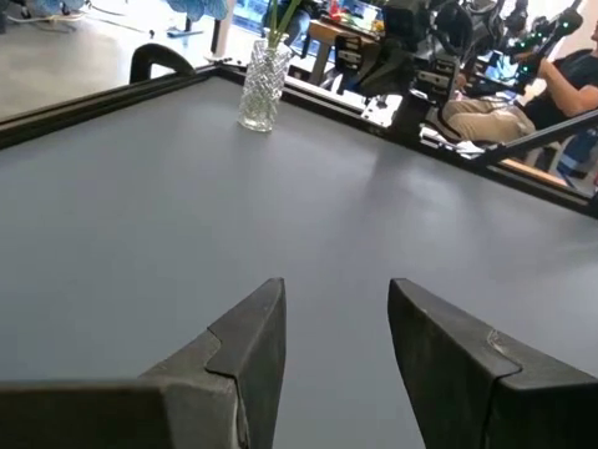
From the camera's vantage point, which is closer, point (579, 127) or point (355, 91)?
point (355, 91)

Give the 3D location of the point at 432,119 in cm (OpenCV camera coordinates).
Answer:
(25.0, -19.6, 75.3)

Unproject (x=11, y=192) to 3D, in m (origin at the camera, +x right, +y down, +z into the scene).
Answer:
(-0.237, -0.026, 0.332)

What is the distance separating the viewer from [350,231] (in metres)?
0.43

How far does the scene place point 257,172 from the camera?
1.599ft

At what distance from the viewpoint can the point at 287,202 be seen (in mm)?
446

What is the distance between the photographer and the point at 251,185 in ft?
1.50

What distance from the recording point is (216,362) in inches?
2.49

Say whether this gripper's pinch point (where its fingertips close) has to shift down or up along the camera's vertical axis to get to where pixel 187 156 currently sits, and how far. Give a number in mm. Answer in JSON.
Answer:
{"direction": "up", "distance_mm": 99}

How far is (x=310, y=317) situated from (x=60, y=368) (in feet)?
0.55

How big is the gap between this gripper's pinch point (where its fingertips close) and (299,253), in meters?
0.27

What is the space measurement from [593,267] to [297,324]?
0.46 m

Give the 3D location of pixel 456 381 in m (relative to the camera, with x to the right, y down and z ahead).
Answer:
(0.027, 0.027, 0.069)

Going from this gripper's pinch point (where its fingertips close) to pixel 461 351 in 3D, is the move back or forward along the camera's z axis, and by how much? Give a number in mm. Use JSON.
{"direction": "back", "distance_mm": 42}

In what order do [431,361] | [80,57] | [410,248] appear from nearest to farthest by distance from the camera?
[431,361] < [410,248] < [80,57]

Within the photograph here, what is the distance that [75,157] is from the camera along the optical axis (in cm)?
40.4

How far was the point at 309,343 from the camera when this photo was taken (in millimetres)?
286

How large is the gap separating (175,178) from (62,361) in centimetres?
23.5

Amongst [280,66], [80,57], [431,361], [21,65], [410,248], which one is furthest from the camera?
[80,57]

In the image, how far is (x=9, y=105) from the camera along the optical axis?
2.11 metres

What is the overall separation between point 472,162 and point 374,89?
278 millimetres

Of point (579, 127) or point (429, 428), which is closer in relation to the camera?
point (429, 428)

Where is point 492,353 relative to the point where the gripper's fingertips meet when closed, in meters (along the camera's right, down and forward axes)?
(0.021, 0.001, -0.044)

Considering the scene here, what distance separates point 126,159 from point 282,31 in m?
0.27

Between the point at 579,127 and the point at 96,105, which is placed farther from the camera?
the point at 579,127

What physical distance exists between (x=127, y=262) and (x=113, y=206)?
3.04 inches

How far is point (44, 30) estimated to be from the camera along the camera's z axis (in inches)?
127.96
